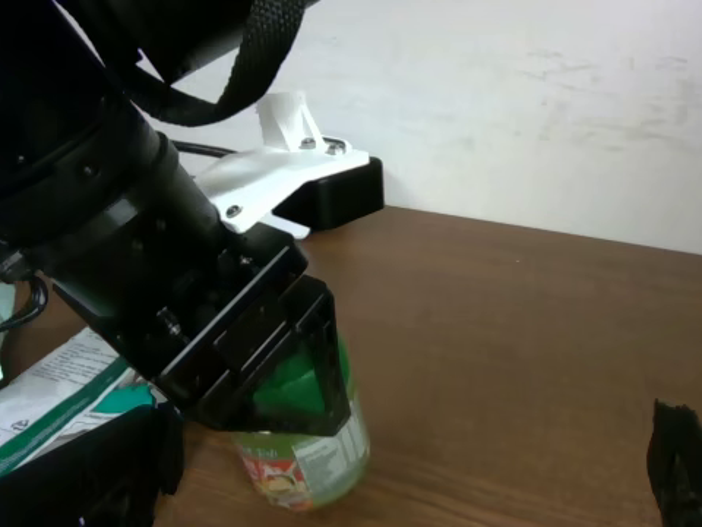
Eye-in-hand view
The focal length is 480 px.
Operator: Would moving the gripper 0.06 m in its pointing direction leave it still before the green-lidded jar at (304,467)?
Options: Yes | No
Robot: Yes
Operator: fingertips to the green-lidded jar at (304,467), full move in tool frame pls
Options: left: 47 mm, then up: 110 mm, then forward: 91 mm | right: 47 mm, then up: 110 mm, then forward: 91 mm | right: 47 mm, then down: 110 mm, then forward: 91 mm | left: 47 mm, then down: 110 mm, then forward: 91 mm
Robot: left: 47 mm, then down: 110 mm, then forward: 91 mm
